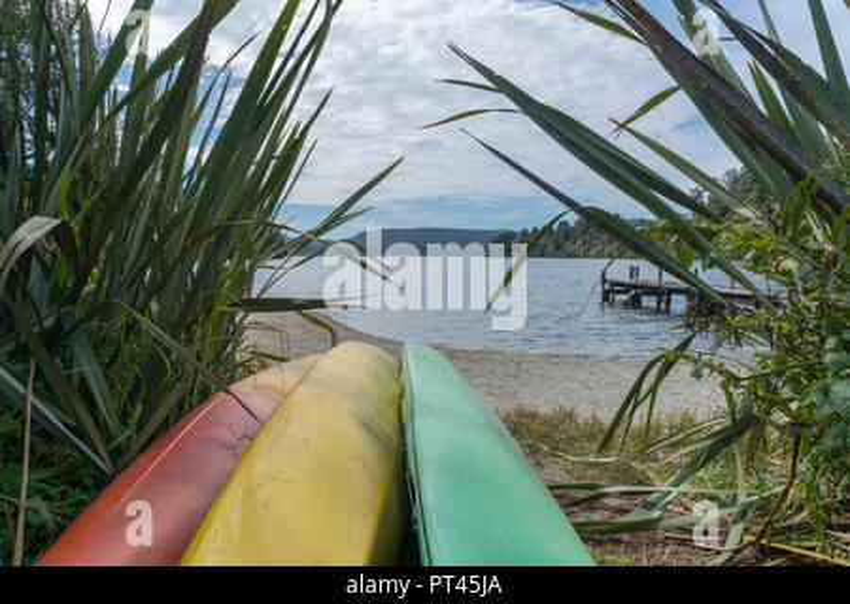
[request] Please estimate how far the kayak hull near column 172, row 480 lies from the green kayak near column 475, row 480.
[reply] Approx. 1.12 m
